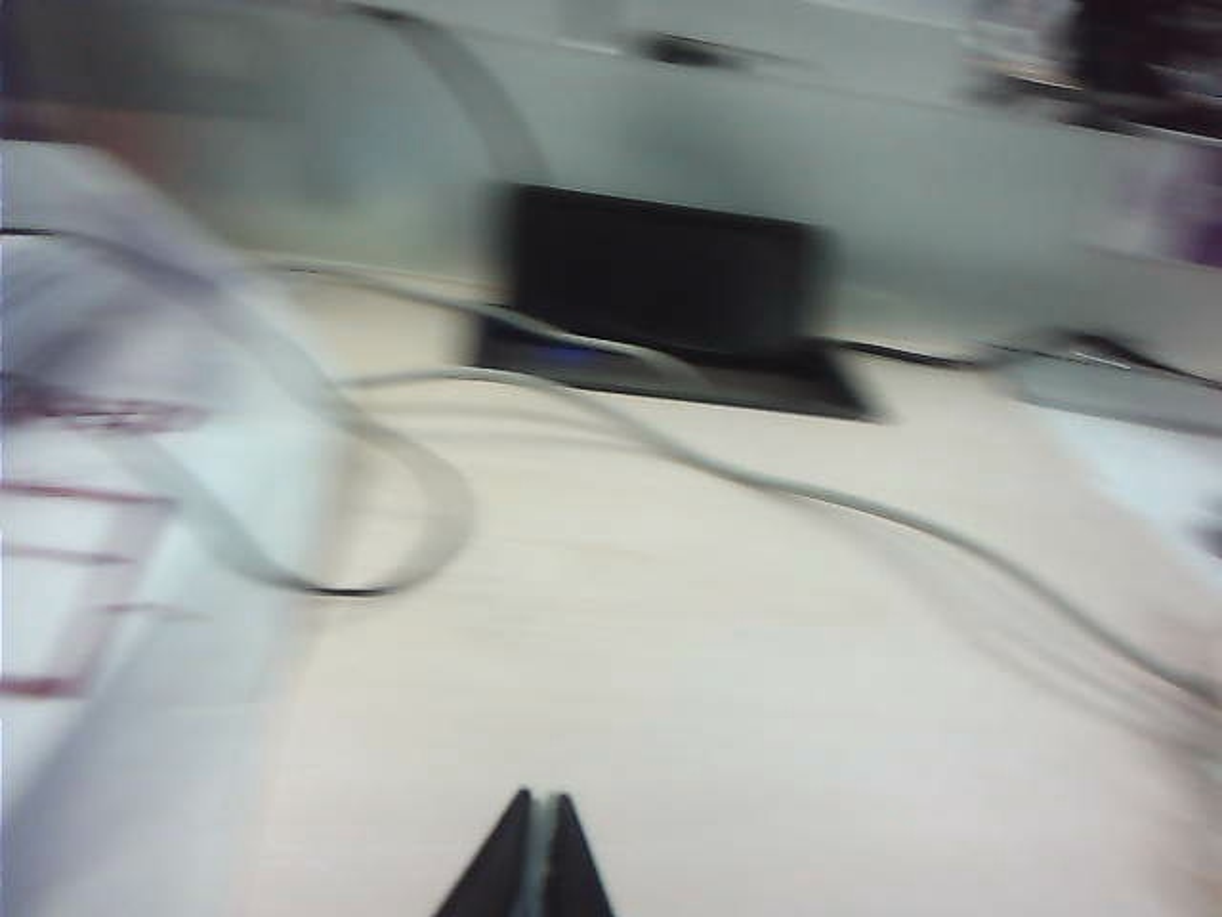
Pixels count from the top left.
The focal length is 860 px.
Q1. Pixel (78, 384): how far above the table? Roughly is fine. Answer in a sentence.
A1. It's 34 millimeters up.

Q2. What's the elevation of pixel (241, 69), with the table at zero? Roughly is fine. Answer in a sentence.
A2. Its height is 121 millimeters.

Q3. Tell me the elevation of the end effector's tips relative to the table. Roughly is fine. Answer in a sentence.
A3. The drop is 147 millimeters.

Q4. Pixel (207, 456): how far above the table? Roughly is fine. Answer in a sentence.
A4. Its height is 28 millimeters.

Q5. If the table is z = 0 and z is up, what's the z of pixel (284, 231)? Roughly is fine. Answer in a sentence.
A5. Its height is 18 millimeters.

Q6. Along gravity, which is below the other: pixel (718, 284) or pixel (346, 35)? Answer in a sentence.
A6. It's pixel (718, 284).

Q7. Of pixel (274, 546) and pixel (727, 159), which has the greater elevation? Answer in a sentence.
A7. It's pixel (727, 159).

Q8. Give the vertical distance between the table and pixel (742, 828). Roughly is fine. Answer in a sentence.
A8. It's 0 millimeters up.

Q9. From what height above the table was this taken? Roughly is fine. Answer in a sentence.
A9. The camera is at 229 millimeters.

